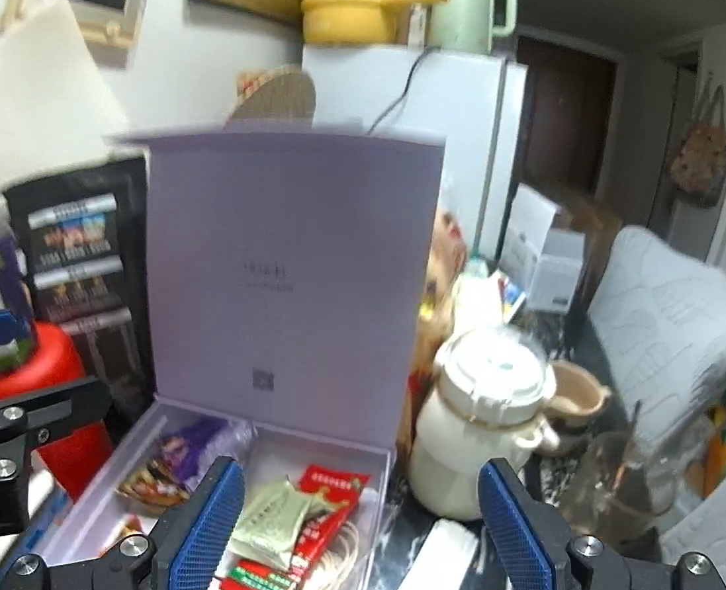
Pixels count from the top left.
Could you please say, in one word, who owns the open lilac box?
Unknown; the photo can't show who owns it.
depth of the red container @ column 77, row 462
In cm, please. Reply in plain English.
Maybe 24.9 centimetres.
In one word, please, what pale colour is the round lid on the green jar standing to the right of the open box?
White, though the jar itself is cream or white rather than green.
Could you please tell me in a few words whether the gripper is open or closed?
It is open.
